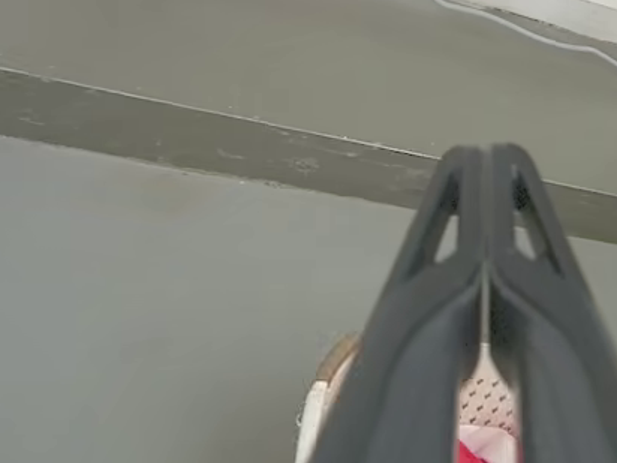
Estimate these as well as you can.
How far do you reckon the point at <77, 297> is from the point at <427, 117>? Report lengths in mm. roughly 371 millimeters
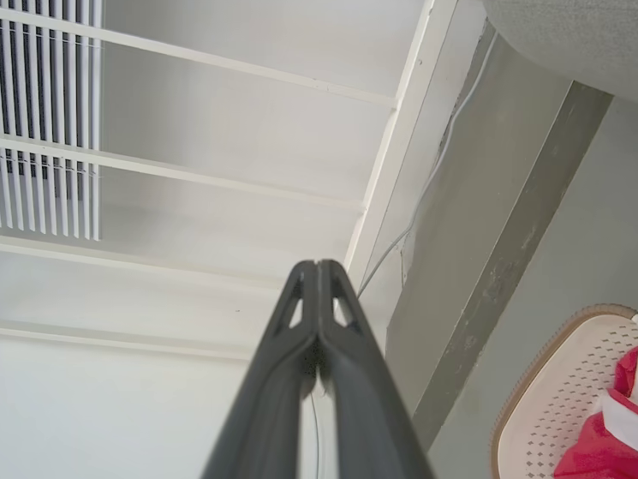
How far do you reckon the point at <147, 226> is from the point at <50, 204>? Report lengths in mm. roughly 223 millimeters
